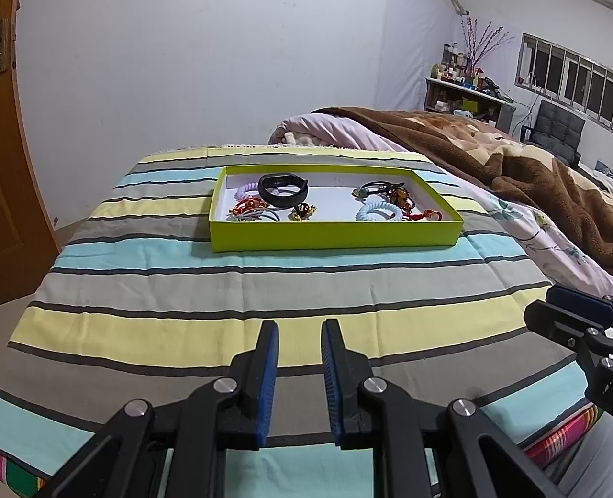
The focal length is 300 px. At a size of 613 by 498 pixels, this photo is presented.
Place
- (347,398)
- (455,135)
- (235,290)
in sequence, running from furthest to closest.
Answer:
(455,135), (235,290), (347,398)

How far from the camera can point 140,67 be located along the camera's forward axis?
92.4 centimetres

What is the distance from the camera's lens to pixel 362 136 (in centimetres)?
71.2

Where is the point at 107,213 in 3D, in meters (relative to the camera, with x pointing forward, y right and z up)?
(0.323, -0.261, 0.048)

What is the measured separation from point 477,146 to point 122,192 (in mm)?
989

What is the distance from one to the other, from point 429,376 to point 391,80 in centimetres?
219.1

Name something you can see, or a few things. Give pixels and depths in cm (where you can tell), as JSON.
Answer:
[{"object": "pale blue coil hair tie", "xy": [378, 212]}, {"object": "shallow lime-green tray", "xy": [336, 237], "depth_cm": 28.8}, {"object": "black wristband", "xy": [282, 189]}, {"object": "brown blanket", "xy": [566, 172]}, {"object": "striped cloth", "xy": [207, 306], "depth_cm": 22.5}]

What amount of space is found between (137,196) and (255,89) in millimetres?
1203

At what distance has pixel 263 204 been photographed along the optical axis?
337 mm

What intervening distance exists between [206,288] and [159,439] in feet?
0.63

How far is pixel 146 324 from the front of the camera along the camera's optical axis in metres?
0.20

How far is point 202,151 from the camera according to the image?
1.689 feet

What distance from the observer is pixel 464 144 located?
82.7 cm

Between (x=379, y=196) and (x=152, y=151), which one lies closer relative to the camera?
(x=379, y=196)

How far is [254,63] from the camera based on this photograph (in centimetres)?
123.3

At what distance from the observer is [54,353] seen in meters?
0.16

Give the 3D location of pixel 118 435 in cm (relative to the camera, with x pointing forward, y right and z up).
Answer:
(4.7, -4.3, -4.3)

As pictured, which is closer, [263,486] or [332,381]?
[332,381]
